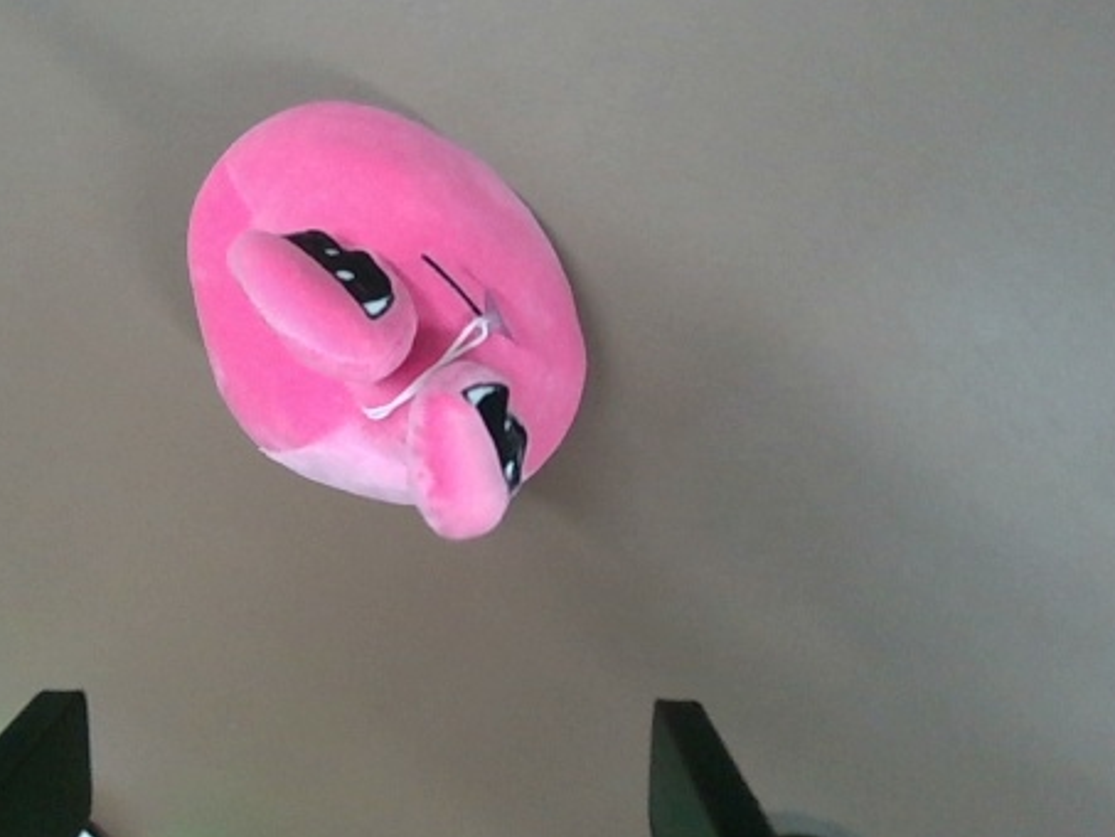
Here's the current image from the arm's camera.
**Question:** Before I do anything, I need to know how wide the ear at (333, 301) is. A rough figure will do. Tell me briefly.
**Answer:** Maybe 2in.

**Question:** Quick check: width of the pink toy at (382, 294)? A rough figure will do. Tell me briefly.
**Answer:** Somewhere near 7in.

